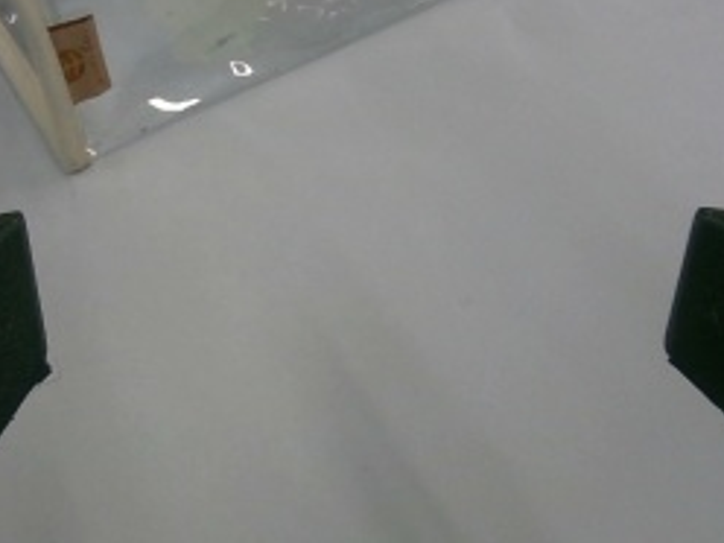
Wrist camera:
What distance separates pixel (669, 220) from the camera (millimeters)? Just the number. 235
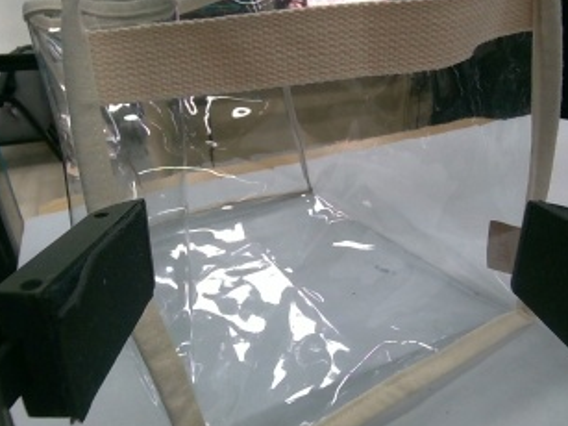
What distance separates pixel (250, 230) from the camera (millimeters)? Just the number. 358
